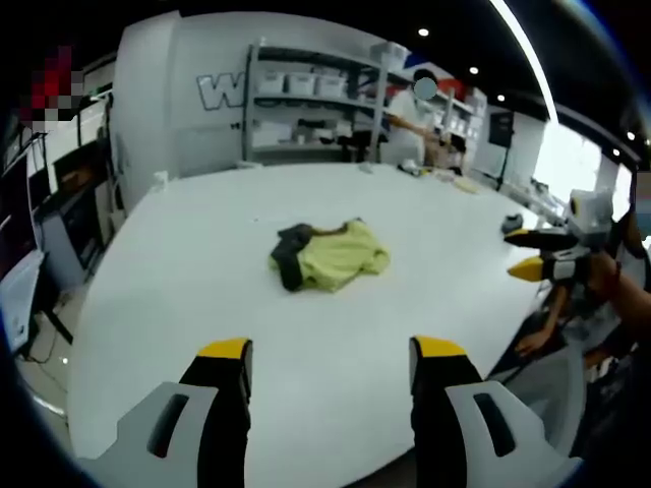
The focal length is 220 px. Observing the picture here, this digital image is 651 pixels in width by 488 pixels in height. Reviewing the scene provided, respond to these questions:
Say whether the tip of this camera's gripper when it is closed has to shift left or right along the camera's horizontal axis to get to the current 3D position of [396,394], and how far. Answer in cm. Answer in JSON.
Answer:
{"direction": "right", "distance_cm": 9.0}

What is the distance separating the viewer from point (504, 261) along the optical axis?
1.692 ft

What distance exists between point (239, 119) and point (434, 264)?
2669 millimetres

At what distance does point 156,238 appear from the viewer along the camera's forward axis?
1.468ft

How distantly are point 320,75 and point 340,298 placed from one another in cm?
239.7

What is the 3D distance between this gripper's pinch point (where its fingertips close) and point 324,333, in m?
0.20

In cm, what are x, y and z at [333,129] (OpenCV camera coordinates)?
(3.6, -146.2, 250.0)

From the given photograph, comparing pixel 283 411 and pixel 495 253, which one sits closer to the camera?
pixel 283 411

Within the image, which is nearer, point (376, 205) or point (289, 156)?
point (376, 205)

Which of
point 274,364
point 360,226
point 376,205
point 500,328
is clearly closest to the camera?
point 274,364

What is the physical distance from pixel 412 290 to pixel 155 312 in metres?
0.49

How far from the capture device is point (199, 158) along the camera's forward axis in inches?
48.08

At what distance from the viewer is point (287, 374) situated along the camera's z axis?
243mm

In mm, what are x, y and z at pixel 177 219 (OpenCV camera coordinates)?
(-469, -75, 539)

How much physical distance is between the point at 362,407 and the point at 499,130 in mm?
2425

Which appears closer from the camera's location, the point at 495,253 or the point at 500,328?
the point at 500,328

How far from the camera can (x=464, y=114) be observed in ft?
10.25

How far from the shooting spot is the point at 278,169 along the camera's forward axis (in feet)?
3.43

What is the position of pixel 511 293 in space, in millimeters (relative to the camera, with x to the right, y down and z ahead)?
(464, 128, 397)

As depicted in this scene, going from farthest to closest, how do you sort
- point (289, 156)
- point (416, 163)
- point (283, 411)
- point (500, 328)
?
point (289, 156) → point (416, 163) → point (500, 328) → point (283, 411)

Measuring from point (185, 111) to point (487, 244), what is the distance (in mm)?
2940

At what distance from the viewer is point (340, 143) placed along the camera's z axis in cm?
237.4

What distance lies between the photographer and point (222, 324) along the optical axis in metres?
0.29

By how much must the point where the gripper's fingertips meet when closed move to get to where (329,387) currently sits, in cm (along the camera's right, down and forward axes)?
(0.1, 13.5, 10.9)

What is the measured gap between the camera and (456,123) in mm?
3126

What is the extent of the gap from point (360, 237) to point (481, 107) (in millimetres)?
5392

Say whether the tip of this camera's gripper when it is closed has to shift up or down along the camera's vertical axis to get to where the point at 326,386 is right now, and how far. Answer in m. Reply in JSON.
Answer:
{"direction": "down", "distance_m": 0.134}
